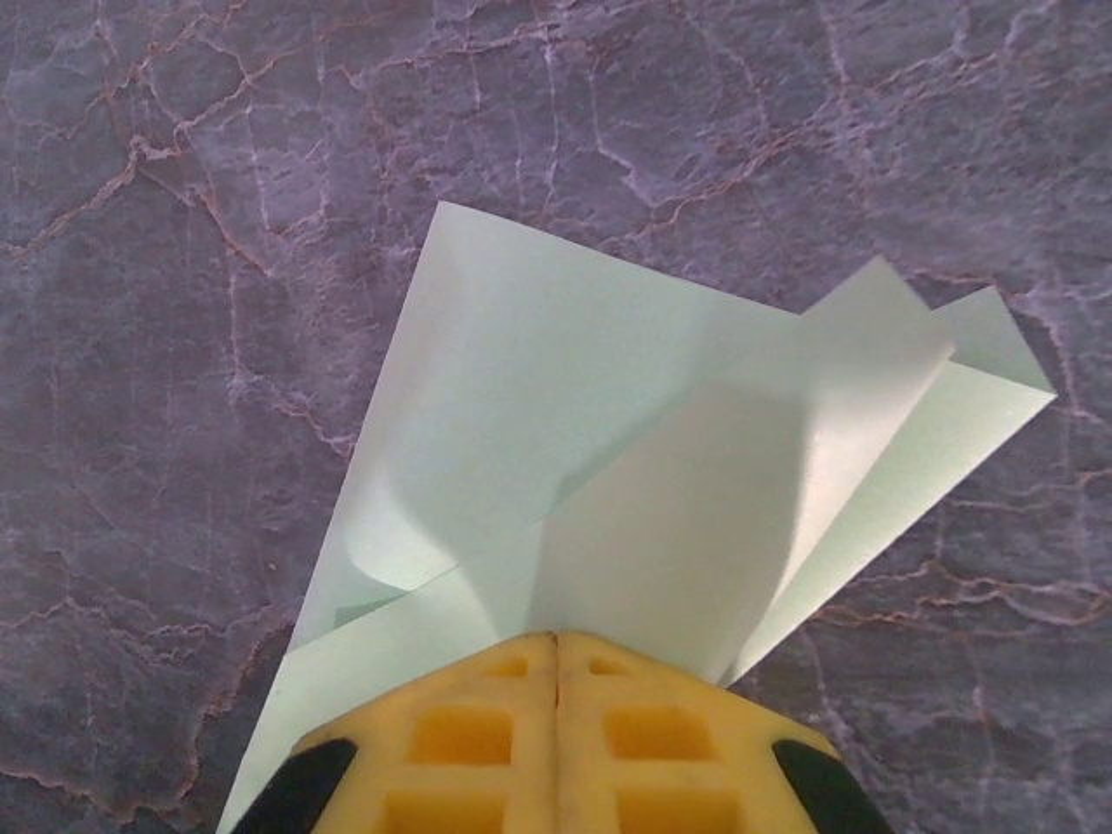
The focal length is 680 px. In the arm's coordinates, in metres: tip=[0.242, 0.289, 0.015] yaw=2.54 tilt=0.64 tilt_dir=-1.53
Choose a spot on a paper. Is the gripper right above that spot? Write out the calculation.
Paper: at (635, 456)
Spot straight below the gripper: (569, 664)
Offset right in the image ≈ 0.010 m
Offset up in the image ≈ 0.029 m
Image right, in the arm's axes = (cos(yaw), sin(yaw)) = (cos(2.54), sin(2.54)) = (-0.824, 0.566)
Image up, in the arm's axes = (-sin(yaw), cos(yaw)) = (-0.566, -0.824)
Move = offset right * image right + offset up * image up = 0.010 * (-0.824, 0.566) + 0.029 * (-0.566, -0.824) = (-0.025, -0.018) m
Goal = tip + move = (0.242, 0.289) + (-0.025, -0.018) = (0.217, 0.271) m
Length of the move = sqrt((-0.025)^2 + (-0.018)^2) = 0.031 m
Lined up (within 0.02 m)? 0.031 >= 0.02, so no
